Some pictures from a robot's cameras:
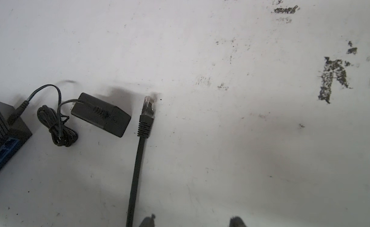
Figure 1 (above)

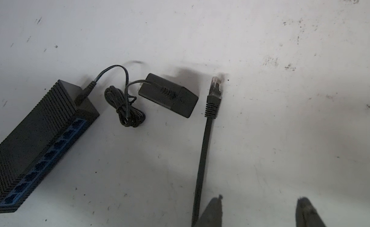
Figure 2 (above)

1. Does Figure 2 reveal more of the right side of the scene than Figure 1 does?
no
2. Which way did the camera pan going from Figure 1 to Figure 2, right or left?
left
